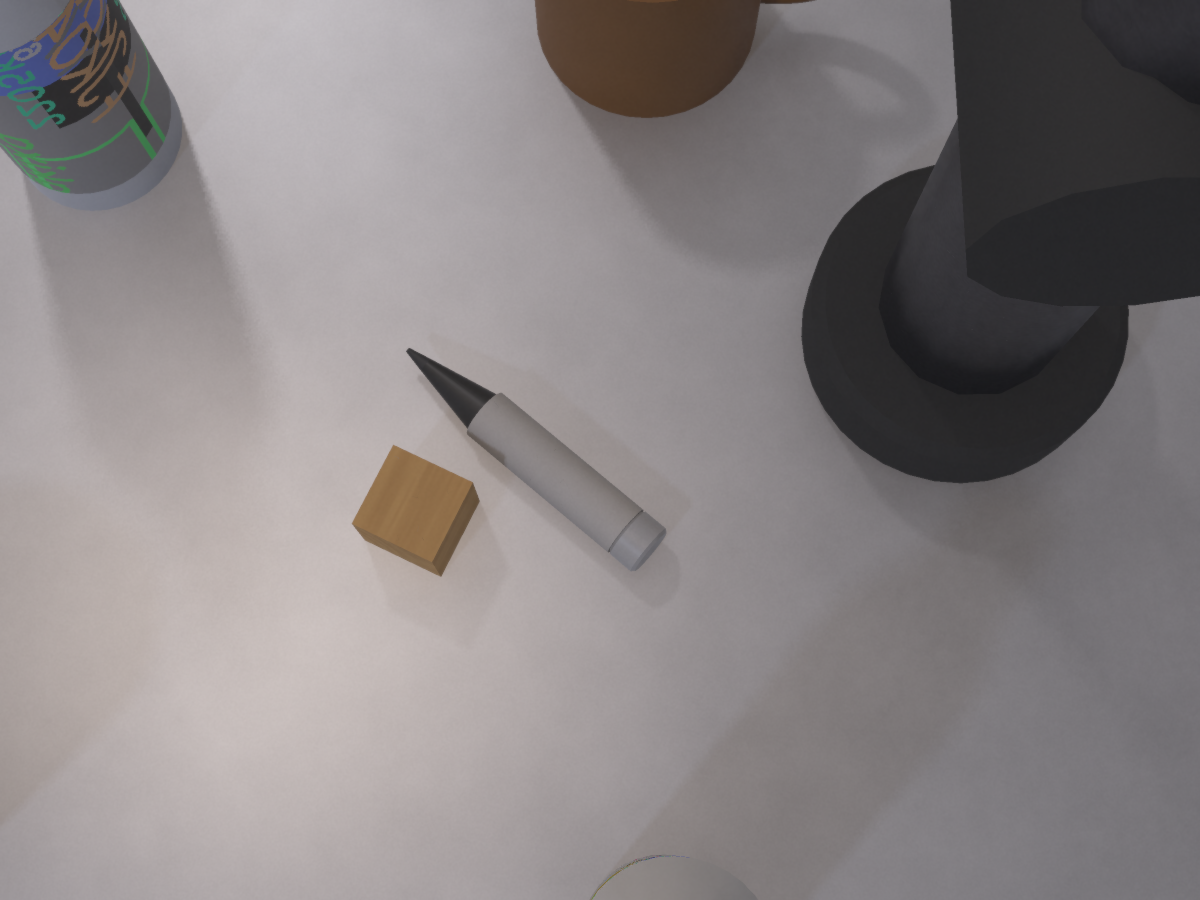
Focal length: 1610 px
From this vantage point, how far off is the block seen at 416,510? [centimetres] 50.2
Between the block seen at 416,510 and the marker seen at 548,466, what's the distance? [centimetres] 4.5
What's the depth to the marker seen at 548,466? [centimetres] 51.6
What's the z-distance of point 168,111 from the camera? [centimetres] 54.6
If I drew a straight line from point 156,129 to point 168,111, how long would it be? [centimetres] 1.1
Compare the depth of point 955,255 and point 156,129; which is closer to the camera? point 955,255
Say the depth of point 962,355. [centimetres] 47.2
